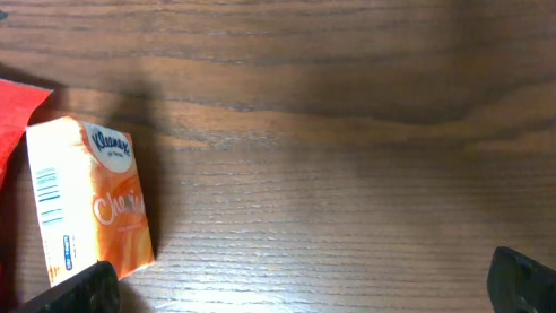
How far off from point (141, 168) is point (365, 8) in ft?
0.502

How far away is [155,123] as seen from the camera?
8.22 inches

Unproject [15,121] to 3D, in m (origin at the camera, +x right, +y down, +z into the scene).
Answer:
(-0.136, -0.018, 0.195)

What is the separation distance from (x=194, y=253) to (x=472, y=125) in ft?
0.536

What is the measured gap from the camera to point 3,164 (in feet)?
0.634

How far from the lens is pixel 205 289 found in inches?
7.82

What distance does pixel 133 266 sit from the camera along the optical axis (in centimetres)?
17.8

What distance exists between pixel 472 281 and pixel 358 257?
2.33 inches

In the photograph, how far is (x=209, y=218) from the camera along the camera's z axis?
0.201 meters

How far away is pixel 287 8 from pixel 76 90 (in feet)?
0.428

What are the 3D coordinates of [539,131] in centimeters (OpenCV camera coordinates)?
(13.7, -1.3, 18.4)

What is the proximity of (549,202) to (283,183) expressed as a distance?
0.453ft

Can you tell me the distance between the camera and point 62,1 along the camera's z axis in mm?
221

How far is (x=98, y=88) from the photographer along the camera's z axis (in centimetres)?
21.4

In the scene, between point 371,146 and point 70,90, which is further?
point 70,90

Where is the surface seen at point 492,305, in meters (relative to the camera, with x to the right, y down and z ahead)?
(0.052, 0.037, 0.087)

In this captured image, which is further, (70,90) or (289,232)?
(70,90)

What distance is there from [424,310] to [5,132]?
233 mm

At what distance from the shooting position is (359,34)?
0.199 meters

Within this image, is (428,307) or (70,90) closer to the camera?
(428,307)

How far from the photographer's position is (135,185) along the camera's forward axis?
194 mm
